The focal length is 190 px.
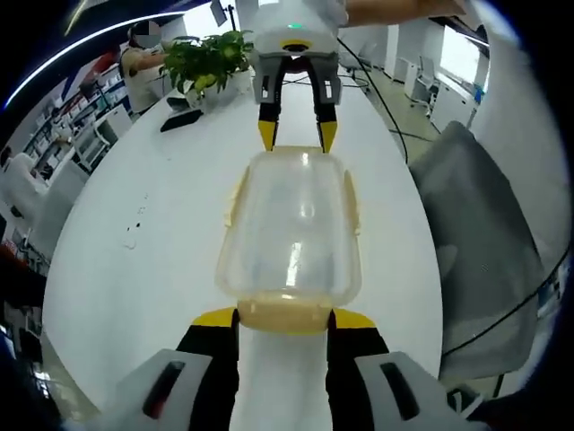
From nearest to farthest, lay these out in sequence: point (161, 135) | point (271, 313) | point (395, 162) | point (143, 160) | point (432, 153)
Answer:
point (271, 313), point (432, 153), point (395, 162), point (143, 160), point (161, 135)

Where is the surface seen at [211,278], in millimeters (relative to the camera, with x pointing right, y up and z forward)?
(-107, -84, 257)

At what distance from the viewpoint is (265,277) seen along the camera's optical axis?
18.0cm

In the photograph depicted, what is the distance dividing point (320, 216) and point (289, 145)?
0.261 metres

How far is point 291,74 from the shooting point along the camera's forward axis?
0.746 meters

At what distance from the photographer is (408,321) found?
19.9 centimetres

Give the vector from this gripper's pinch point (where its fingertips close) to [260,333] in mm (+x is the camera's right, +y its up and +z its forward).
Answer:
(-28, -93, 90)

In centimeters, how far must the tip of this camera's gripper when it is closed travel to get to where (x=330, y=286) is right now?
7.1

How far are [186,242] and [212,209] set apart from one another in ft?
0.248

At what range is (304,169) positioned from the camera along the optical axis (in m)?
0.227

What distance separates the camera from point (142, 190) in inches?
14.88

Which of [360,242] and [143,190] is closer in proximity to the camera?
[360,242]

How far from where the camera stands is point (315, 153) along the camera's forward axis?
0.215 m

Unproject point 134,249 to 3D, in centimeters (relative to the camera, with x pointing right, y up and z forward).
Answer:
(-30.2, -5.5, 29.2)

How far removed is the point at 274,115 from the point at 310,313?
0.200 metres

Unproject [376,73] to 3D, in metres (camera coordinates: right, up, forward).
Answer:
(2.256, 3.637, 3.156)

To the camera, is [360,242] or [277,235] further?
[360,242]

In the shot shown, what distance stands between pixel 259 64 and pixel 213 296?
0.301 meters

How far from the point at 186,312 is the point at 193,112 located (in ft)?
2.169

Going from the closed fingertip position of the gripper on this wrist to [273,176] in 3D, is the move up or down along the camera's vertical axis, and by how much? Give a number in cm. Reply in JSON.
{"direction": "up", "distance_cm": 10.6}

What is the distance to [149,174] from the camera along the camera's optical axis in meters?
0.409

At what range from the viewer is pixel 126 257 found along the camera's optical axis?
0.283 meters

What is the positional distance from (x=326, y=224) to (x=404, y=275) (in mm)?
159

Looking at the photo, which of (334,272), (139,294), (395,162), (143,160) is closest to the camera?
(334,272)

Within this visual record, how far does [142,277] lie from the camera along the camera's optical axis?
0.261 m

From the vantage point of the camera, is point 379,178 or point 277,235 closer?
point 277,235

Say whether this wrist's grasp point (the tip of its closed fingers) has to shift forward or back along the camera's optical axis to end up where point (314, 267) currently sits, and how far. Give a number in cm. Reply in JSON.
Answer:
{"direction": "forward", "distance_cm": 5.9}
